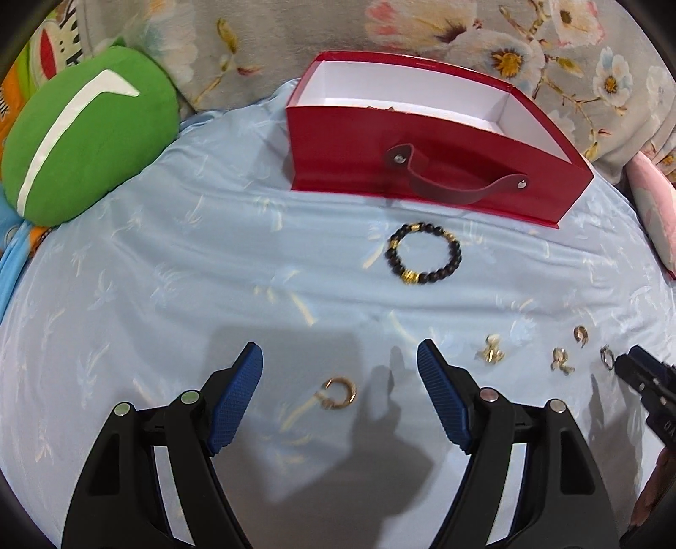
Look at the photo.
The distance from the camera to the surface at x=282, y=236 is 20 centimeters.
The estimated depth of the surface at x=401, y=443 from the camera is 11 centimeters.
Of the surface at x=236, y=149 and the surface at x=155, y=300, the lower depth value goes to the surface at x=155, y=300.
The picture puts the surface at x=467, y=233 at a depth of 21 centimeters.
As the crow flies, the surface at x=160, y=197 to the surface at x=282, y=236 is 17 centimeters.
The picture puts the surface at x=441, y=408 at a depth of 8 centimeters.
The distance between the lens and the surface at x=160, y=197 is 24 centimeters.
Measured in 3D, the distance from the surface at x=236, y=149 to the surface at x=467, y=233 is 28 centimeters.
